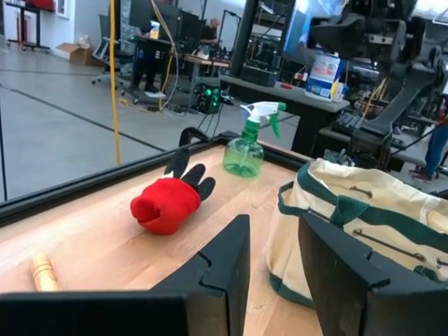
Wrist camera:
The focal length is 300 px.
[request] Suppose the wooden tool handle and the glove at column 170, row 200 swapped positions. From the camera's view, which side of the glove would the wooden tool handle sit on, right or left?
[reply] right
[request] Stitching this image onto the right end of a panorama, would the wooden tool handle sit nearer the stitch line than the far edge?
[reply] yes
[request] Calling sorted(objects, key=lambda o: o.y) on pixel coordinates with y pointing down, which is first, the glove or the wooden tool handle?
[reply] the glove
